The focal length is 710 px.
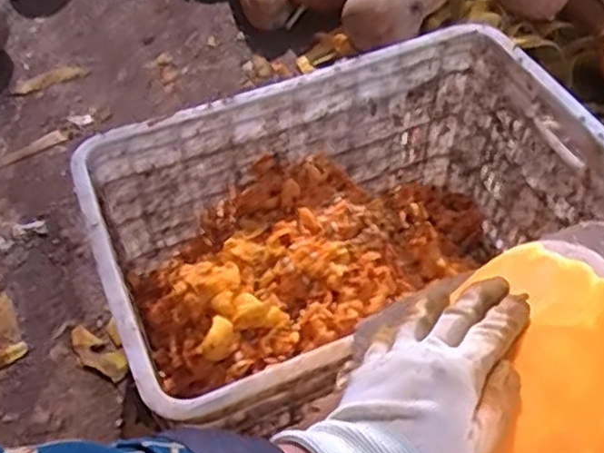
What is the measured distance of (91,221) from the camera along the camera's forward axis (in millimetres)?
671

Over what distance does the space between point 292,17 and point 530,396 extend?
99.4 cm

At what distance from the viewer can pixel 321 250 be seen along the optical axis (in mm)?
771

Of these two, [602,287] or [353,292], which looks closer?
[602,287]

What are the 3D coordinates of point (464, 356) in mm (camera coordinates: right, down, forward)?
(87, 70, 388)

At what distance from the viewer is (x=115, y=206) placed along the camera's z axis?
803 mm

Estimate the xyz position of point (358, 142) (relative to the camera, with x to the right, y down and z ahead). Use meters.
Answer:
(0.070, -0.107, 0.903)

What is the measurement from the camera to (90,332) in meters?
0.91

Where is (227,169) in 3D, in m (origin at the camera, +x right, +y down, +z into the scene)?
(-0.089, -0.068, 0.840)

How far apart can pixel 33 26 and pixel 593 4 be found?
0.96m

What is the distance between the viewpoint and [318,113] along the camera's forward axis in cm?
83.6

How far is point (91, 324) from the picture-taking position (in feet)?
3.04

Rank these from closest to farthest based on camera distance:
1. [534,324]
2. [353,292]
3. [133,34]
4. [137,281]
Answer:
[534,324] < [353,292] < [137,281] < [133,34]

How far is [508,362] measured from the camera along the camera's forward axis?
0.40m

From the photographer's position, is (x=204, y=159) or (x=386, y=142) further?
(x=386, y=142)

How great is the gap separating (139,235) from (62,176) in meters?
0.28

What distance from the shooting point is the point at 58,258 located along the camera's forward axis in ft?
3.24

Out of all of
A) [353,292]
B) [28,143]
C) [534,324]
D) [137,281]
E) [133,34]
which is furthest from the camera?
[133,34]

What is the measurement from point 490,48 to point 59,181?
64.2 centimetres

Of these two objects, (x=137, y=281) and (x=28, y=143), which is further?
(x=28, y=143)

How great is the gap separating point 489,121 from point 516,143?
0.172 ft

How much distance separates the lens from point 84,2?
4.277 feet

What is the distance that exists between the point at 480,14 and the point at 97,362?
0.84 meters
